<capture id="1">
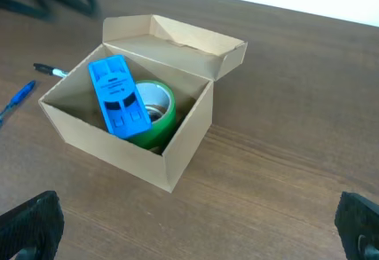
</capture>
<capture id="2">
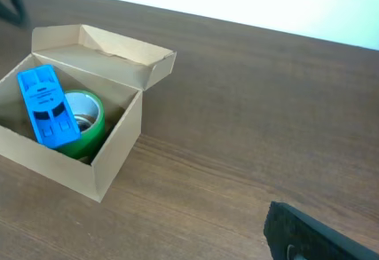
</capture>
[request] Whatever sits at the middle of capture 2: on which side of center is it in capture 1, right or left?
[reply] right
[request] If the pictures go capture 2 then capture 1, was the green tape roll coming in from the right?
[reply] no
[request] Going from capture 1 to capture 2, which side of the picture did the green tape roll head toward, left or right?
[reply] left
